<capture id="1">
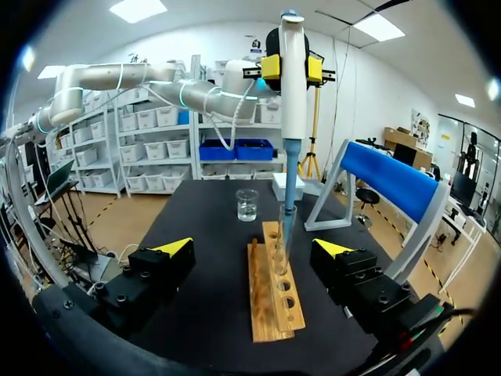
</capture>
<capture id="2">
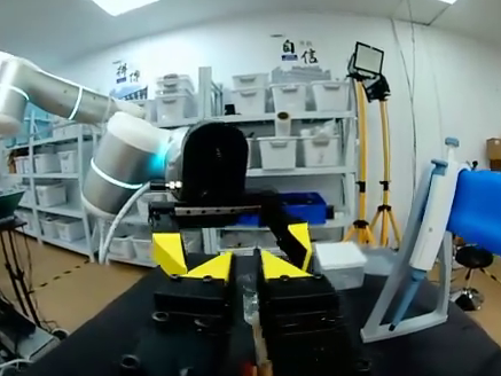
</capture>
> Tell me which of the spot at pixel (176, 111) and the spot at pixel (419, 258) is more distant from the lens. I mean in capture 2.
The spot at pixel (176, 111), by depth.
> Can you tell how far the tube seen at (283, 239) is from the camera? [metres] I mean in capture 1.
That's 0.2 m.
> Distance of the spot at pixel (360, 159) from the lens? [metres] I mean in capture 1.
Estimated at 0.3 m.
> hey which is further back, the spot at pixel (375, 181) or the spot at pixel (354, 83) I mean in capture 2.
The spot at pixel (375, 181) is further away.
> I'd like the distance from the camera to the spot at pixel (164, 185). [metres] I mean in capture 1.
Approximately 1.9 m.
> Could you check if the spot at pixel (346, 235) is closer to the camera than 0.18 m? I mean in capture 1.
Nope
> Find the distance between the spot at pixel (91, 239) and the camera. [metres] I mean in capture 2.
Its depth is about 2.2 m.
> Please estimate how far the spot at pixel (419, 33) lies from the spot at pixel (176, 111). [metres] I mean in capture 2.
2.9 m
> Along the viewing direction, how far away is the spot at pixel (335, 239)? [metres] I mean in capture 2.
About 2.2 m.
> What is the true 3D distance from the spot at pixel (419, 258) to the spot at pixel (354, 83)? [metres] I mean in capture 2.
Close to 1.7 m.
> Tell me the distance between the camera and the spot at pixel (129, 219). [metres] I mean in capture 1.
It's 1.5 m away.
